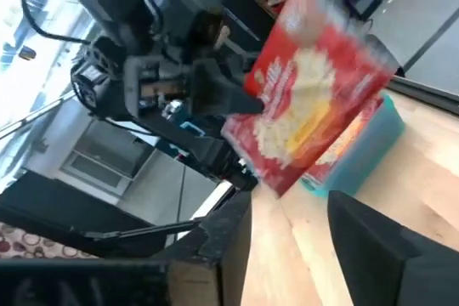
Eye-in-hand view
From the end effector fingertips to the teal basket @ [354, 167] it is 12.8 in.
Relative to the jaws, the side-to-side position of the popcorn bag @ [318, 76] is 1.3 in to the right.
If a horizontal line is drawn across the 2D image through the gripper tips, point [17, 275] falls below it.
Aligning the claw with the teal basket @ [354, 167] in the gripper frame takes 5.0 in to the right and 4.1 in down.
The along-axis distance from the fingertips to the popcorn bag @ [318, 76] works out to 4.7 in.
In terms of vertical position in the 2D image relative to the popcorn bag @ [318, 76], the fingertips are further down.
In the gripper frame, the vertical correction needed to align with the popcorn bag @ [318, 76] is 1.5 in up.
